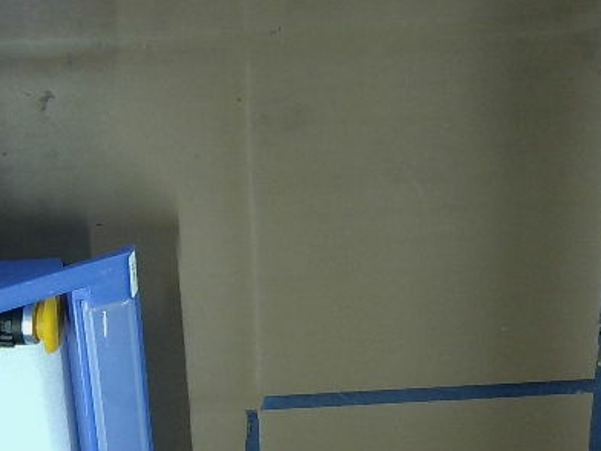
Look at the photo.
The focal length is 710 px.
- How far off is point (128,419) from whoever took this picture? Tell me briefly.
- The camera is 39cm from point (128,419).
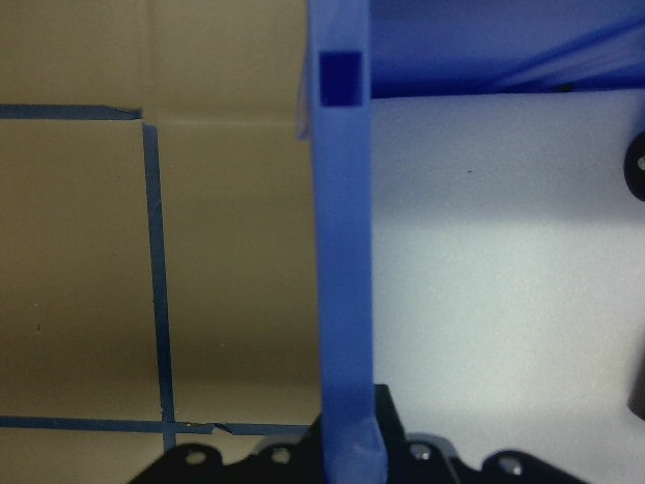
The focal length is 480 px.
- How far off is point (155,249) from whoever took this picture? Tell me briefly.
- The camera is 35cm from point (155,249).
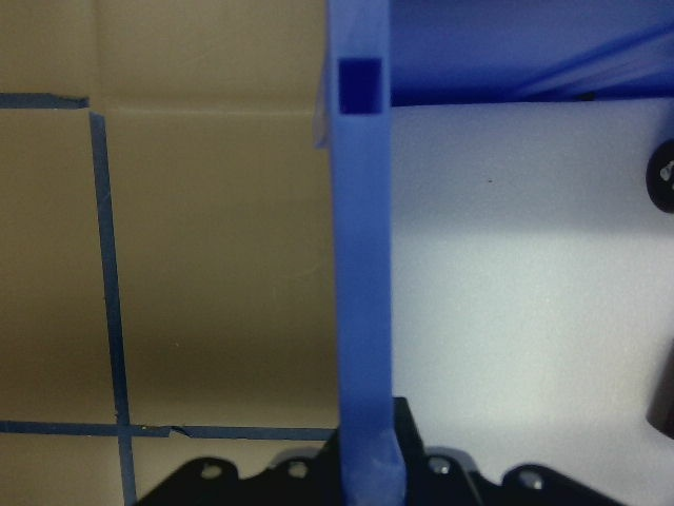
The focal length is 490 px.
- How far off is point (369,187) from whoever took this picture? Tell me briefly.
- The camera is 9cm from point (369,187).
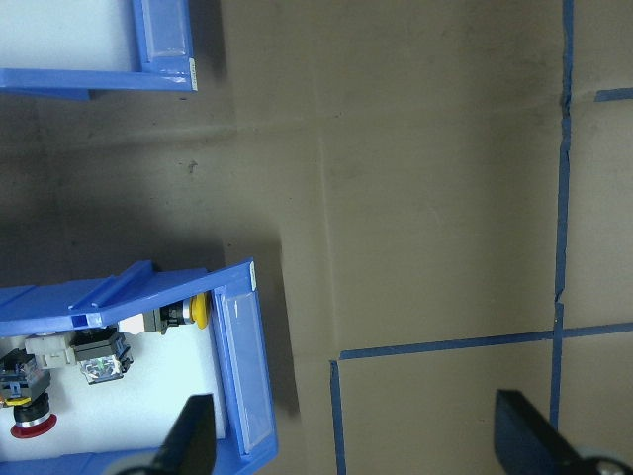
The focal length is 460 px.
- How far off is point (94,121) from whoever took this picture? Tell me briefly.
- The camera is 42cm from point (94,121).
